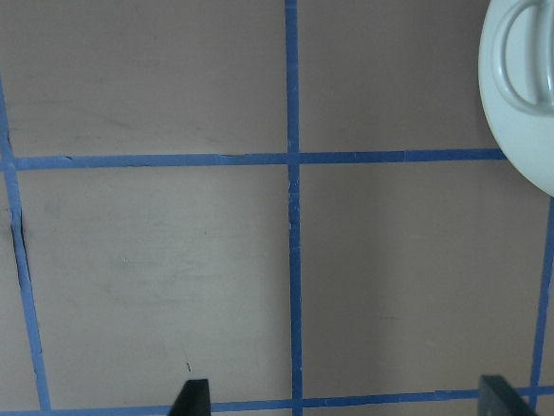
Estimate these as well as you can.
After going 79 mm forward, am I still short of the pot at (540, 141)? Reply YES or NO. YES.
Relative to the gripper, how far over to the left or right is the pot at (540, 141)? Right: 0.145 m.
